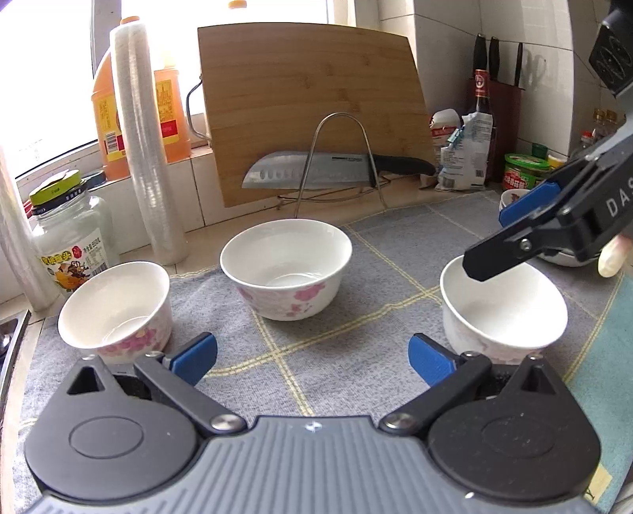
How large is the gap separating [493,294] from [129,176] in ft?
1.486

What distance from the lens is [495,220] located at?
15.37 inches

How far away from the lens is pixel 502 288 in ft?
0.733

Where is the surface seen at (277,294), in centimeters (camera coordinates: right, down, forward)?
(-2.6, 2.1, 20.6)

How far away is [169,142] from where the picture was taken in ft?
1.130

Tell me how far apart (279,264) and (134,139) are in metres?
0.211

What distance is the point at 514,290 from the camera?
0.215 meters

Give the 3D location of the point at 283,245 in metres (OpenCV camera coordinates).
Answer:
(-0.031, -0.019, 0.288)

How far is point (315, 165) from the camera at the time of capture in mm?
356

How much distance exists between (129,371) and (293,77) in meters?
0.376

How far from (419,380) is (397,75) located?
17.35 inches

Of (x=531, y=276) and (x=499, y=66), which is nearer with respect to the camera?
(x=531, y=276)

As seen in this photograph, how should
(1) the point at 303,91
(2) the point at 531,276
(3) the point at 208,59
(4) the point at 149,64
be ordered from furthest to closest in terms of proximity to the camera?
1. (1) the point at 303,91
2. (3) the point at 208,59
3. (4) the point at 149,64
4. (2) the point at 531,276

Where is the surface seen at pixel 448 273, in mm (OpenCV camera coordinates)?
(101, 7, 209)

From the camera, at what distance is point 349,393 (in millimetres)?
188

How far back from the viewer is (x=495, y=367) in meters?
0.081

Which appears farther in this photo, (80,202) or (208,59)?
(208,59)

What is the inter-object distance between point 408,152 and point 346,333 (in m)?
0.323

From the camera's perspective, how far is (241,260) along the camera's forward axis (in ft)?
0.860

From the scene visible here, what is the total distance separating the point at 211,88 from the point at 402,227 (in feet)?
0.992

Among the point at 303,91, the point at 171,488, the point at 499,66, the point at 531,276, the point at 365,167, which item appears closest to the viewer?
the point at 171,488

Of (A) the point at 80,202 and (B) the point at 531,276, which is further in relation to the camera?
(A) the point at 80,202

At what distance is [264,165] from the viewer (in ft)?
1.086
